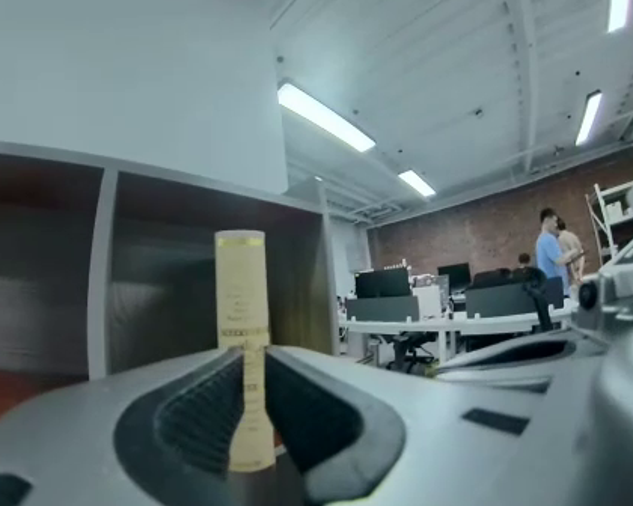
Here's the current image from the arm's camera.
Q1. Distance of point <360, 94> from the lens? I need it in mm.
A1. 1887

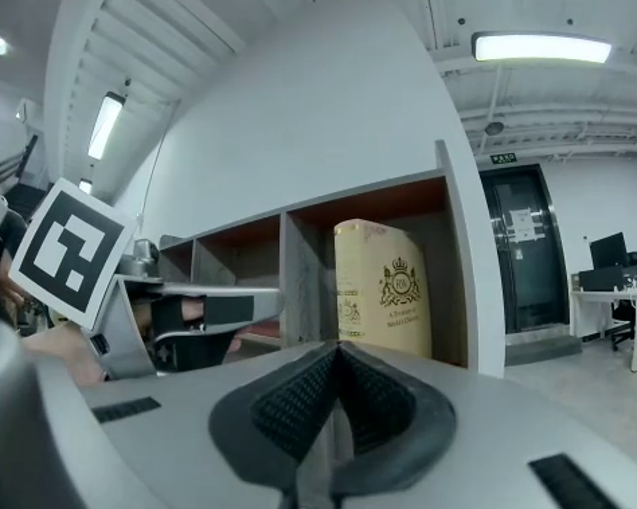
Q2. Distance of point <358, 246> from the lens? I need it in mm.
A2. 234

